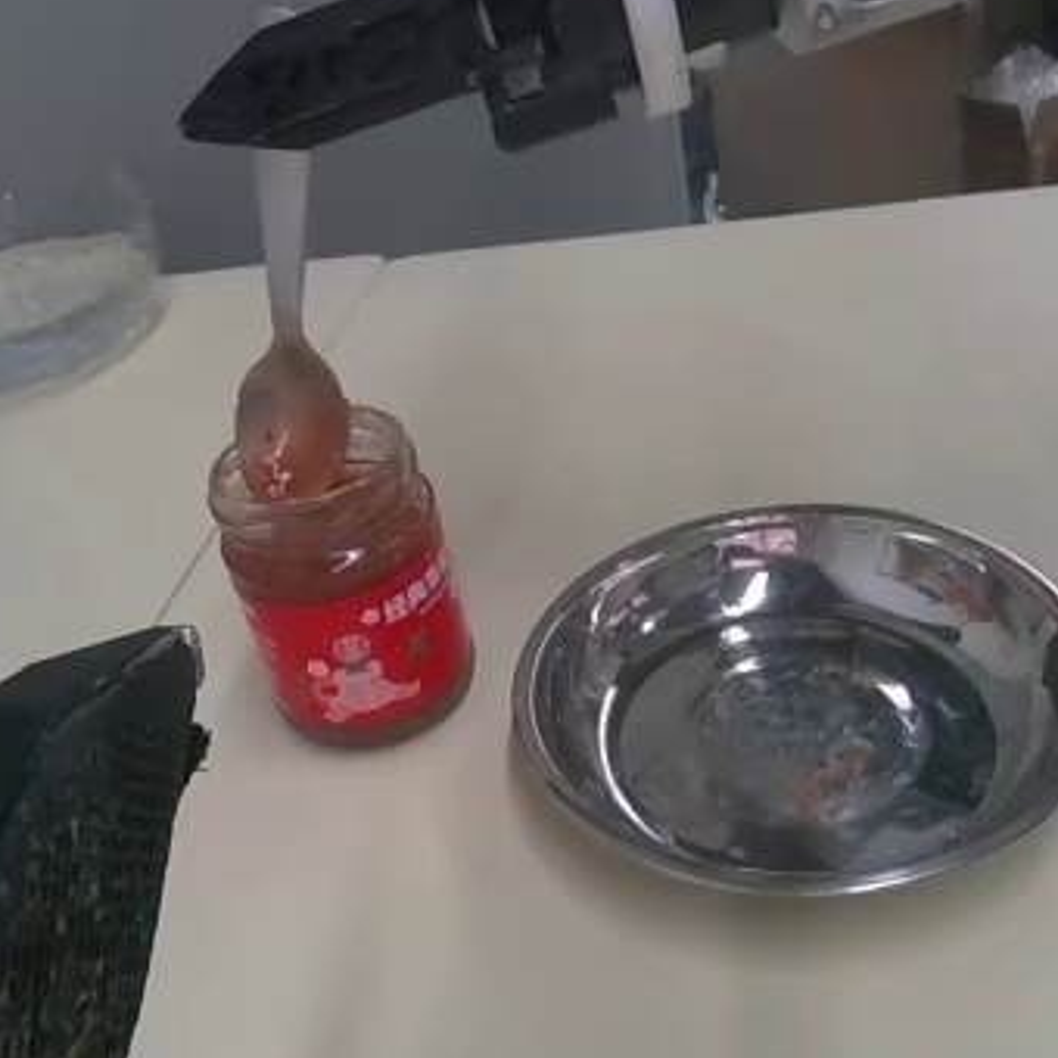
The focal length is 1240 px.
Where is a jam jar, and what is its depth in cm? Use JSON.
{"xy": [343, 580], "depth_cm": 30.2}
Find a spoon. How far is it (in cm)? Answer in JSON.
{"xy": [294, 421], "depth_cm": 30.0}
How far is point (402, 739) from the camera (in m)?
0.34
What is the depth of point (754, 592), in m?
0.34
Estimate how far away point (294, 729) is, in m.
0.35
